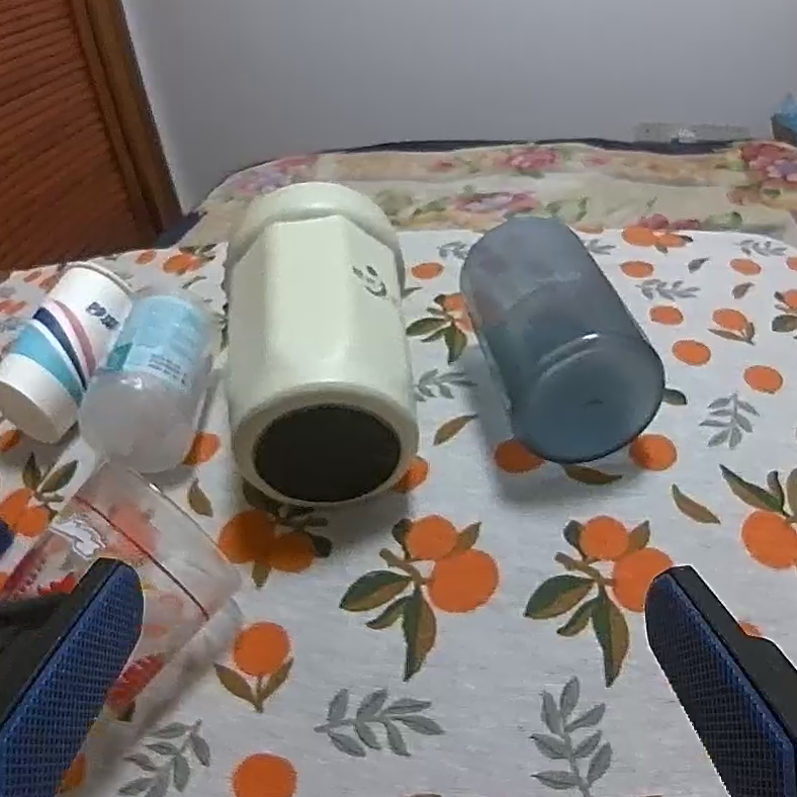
For a two-finger grasp, how wide is the blue tumbler seen at (576, 368)? 5.8 cm
Ranking the orange-print cloth seen at (436, 793) and the blue tumbler seen at (576, 368) by distance from the camera, which comes out farther? the blue tumbler
